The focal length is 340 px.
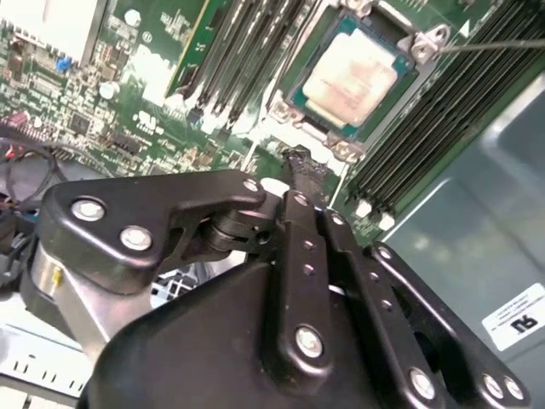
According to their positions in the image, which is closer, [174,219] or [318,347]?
[318,347]

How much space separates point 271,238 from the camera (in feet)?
0.38

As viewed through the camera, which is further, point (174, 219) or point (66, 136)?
point (66, 136)

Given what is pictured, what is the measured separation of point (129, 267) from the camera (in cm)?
6.5

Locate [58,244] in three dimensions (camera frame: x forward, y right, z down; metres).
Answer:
(0.066, -0.042, 0.008)

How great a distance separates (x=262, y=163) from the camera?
230 mm

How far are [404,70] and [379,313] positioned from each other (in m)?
0.16

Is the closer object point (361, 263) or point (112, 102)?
point (361, 263)

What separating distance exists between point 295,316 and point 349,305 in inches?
1.17

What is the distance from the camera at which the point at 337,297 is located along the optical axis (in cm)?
9.2

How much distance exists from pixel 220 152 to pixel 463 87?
0.501 ft

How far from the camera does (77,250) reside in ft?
0.21

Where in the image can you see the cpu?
[350, 81]

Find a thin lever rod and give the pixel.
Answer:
(493, 44)

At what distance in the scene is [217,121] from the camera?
0.20 metres

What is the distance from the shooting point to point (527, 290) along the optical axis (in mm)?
144

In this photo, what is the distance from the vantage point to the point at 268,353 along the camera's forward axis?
0.06 m

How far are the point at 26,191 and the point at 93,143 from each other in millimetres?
64

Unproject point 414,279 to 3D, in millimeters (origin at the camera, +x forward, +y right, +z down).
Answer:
(112, 48, 25)
